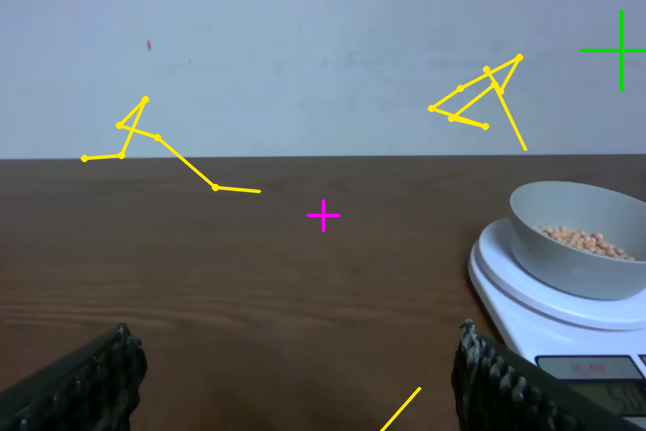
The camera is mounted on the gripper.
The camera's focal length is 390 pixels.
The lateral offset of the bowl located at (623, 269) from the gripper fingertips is 21.2 cm right.
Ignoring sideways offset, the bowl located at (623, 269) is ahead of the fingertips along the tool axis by 14.2 cm.
